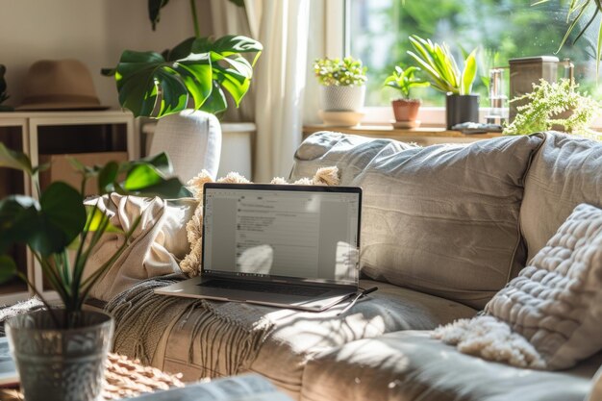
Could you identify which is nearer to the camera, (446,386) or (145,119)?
(446,386)

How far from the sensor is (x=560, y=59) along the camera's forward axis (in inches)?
117

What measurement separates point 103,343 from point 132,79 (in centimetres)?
183

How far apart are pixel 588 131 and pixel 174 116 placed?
1.36m

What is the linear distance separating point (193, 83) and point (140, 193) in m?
1.78

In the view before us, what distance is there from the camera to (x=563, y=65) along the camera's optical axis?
279cm

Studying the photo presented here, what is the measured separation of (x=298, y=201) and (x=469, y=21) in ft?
4.72

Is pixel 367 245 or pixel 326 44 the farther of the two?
pixel 326 44

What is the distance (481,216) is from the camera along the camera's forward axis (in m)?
2.10

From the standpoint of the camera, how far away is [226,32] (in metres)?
3.89

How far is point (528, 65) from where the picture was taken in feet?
9.04

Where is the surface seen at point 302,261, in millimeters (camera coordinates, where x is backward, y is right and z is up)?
(-2166, 4, -157)

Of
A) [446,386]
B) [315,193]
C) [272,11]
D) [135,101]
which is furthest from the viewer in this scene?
[272,11]

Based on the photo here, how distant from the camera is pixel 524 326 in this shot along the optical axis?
1645 mm

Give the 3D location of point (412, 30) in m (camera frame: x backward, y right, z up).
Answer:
(-3.44, 0.46, 0.70)

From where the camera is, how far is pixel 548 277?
66.5 inches

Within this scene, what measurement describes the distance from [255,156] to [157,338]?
5.96ft

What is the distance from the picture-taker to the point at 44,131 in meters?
4.01

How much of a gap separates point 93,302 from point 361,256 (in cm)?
80

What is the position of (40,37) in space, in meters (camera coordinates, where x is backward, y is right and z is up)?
(-3.85, -1.19, 0.75)

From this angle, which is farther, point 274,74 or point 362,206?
point 274,74

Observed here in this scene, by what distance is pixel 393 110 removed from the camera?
128 inches

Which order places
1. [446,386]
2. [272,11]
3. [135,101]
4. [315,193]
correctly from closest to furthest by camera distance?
[446,386]
[315,193]
[135,101]
[272,11]
